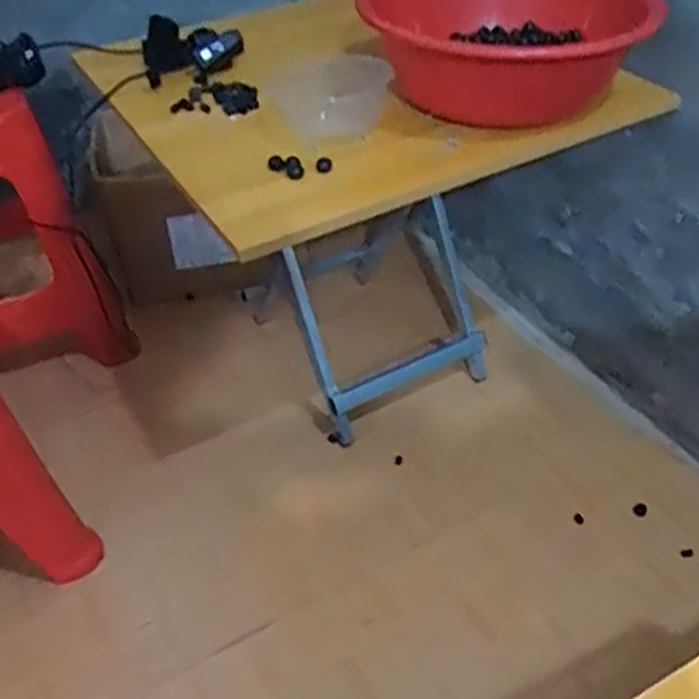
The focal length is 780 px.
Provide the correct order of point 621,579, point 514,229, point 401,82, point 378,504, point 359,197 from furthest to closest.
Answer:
point 514,229 → point 378,504 → point 621,579 → point 401,82 → point 359,197

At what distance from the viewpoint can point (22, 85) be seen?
1262 millimetres

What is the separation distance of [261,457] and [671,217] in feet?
2.274

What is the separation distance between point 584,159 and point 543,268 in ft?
0.731

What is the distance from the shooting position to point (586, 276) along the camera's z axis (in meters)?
1.272

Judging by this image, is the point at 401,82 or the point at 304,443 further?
the point at 304,443

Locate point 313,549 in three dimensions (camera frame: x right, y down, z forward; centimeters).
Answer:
(-4.9, 27.7, 107.3)

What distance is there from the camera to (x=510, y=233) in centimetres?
139.3

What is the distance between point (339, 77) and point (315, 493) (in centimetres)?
58.9

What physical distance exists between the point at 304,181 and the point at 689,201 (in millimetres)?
531

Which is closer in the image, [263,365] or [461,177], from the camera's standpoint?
[461,177]

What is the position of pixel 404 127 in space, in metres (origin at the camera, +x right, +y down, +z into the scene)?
(0.065, -0.264, 0.922)

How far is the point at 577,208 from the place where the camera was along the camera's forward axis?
124.2 centimetres

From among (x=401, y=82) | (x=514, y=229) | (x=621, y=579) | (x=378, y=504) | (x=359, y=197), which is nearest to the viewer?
(x=359, y=197)

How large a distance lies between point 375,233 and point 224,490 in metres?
0.595

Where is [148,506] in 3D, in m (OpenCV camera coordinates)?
(-0.295, 0.230, 1.139)

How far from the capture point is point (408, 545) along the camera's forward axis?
106.6 cm

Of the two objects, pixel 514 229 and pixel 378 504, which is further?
pixel 514 229

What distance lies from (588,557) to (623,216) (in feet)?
1.647

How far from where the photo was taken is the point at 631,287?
1196mm

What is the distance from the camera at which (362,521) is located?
109.9 centimetres

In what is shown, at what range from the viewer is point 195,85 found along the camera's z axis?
1069 millimetres

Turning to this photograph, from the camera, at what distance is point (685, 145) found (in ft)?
3.292
